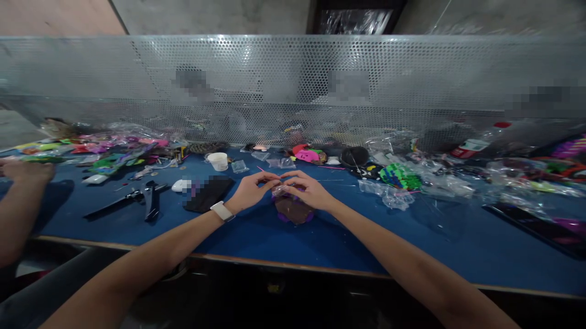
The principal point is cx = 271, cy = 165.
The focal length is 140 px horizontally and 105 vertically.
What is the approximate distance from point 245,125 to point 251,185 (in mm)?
769

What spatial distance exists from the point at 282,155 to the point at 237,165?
0.673 ft

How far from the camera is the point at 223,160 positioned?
0.531m

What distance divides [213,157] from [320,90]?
3.969ft

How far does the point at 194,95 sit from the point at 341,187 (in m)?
1.288

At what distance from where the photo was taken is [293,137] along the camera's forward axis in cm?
81.8

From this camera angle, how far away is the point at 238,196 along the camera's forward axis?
1.098 feet

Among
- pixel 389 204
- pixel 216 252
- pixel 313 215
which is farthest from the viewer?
pixel 389 204

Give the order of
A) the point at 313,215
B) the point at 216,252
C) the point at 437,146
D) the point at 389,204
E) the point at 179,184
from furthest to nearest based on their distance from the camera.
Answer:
the point at 437,146 > the point at 179,184 > the point at 389,204 > the point at 313,215 > the point at 216,252

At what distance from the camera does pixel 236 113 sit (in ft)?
3.595

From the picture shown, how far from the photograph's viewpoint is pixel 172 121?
0.980m

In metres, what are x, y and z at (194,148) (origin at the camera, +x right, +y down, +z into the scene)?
(-0.353, -0.105, 0.658)

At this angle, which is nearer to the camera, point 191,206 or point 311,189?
point 311,189

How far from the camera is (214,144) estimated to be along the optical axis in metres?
0.697

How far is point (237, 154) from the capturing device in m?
0.671

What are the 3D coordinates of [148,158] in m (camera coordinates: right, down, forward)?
(-0.525, -0.044, 0.611)

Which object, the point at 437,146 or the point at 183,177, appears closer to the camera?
the point at 183,177

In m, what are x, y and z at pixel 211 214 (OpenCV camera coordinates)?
(-0.128, 0.138, 0.305)

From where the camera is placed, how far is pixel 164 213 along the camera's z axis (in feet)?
1.267

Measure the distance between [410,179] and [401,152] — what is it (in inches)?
10.15

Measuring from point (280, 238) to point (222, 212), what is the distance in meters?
0.154

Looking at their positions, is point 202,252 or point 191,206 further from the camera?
point 191,206

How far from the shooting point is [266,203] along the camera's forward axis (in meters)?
0.403
